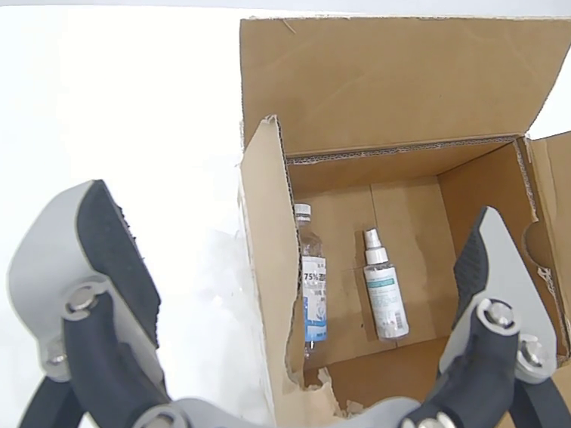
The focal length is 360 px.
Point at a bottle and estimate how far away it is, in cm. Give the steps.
Pixel: (383, 288)
Opposite edges: (369, 230), (395, 339)
Span in pixels = sqrt((395 - 369)^2 + (339 - 230)^2) = 112 px
True span: about 13.8 cm
Depth = focal length * true span / span in pixels = 360 * 13.8 / 112 = 44.4 cm
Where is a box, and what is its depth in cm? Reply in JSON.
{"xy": [393, 124], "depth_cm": 32.9}
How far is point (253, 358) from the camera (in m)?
0.439
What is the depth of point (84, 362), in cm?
7.0
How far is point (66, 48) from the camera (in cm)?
46.0
